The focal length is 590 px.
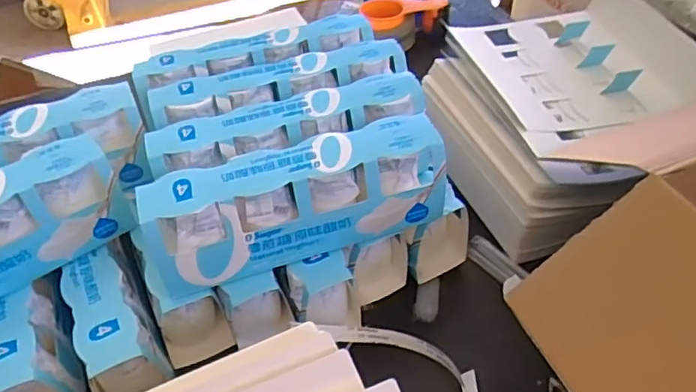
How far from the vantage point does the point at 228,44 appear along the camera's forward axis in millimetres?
650

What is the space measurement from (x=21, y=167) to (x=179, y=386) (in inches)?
9.70

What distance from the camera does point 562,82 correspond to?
772 millimetres

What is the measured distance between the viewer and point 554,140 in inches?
27.09

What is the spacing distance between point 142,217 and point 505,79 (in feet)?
1.697

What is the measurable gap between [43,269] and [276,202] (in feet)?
0.758

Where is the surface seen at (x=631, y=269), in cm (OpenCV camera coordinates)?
(21.3, 5.5, 44.5)

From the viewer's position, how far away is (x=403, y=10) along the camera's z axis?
961 millimetres

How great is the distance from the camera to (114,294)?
1.784 ft

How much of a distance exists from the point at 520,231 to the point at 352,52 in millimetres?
264

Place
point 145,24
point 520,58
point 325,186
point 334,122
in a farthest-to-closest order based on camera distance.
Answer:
point 145,24, point 520,58, point 334,122, point 325,186

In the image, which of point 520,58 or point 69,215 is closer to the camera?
point 69,215

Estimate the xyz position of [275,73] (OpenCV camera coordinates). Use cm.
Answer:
(-7.4, -12.5, 60.7)

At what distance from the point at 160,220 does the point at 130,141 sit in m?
0.157

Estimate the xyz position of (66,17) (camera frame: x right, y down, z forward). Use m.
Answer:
(-1.122, -0.709, 2.352)

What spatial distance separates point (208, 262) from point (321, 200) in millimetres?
113

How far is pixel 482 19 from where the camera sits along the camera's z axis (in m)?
1.041

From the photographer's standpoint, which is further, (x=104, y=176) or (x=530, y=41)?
(x=530, y=41)

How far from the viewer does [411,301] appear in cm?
63.5

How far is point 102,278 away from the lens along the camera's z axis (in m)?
0.557

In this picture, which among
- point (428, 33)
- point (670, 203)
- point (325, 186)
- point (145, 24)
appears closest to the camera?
point (670, 203)

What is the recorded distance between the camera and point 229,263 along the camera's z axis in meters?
0.524

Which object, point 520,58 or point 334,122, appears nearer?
point 334,122
